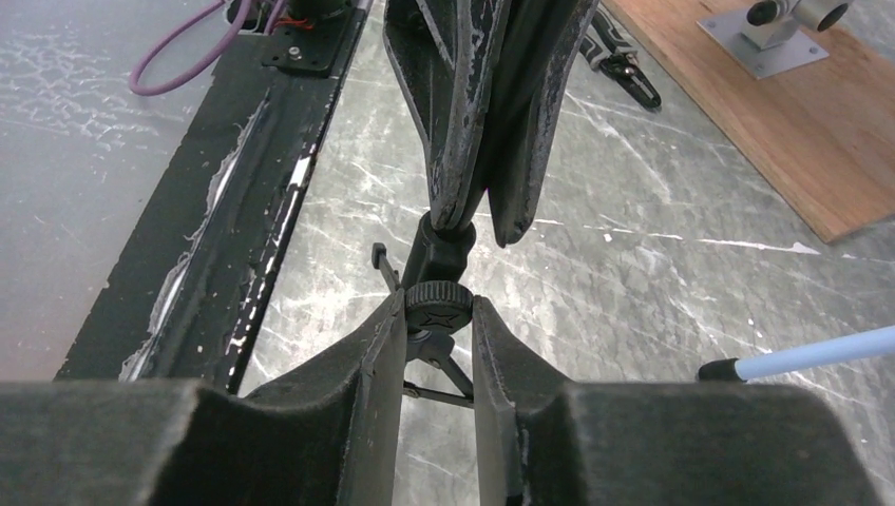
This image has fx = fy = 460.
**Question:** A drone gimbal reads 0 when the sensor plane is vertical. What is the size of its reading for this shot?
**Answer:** around 61 deg

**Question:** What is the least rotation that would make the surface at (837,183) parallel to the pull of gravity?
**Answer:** around 89 deg

